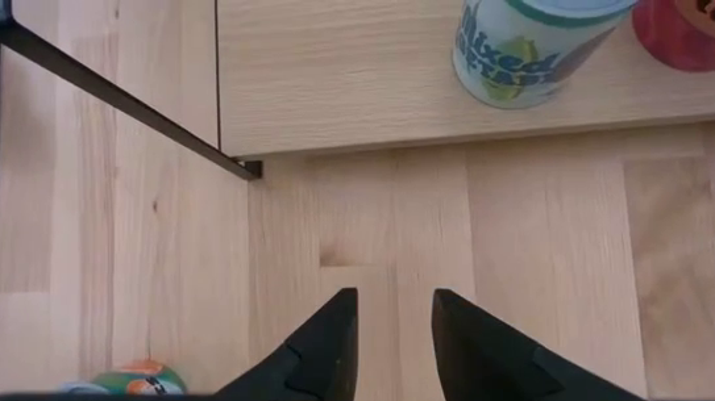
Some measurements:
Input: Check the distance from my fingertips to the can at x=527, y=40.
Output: 12.1 centimeters
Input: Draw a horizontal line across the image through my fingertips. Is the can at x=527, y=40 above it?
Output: yes
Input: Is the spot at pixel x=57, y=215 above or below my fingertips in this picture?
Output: above
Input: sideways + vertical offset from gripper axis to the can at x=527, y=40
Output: 5.5 centimeters to the right / 7.0 centimeters up
